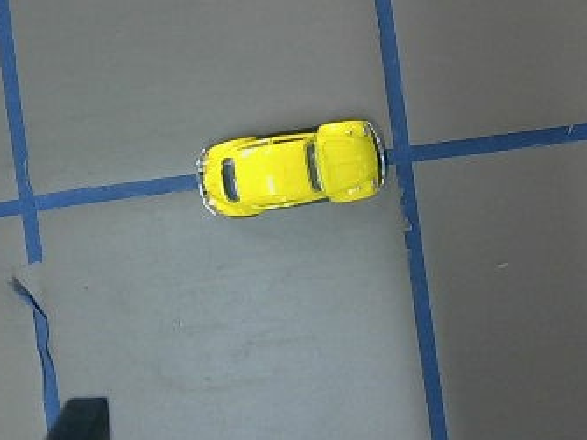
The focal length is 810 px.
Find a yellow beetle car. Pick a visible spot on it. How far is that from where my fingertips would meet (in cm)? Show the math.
Where the fingertips would meet: pixel (351, 417), depth ≈ 16.0 cm
Yellow beetle car: pixel (251, 176), depth ≈ 47.1 cm
Forward = object depth - fingertip depth = 47.1 - 16.0 = 31.1 cm
Right of the fingertips ≈ -3.4 cm
Down from the fingertips ≈ -2.8 cm
Straight-line distance = √(forward² + right² + down²) = √(31.1² + (-3.4)² + (-2.8)²) = 31.4 cm
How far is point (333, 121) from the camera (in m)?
0.505
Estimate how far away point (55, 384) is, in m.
0.506
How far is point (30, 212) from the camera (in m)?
0.508
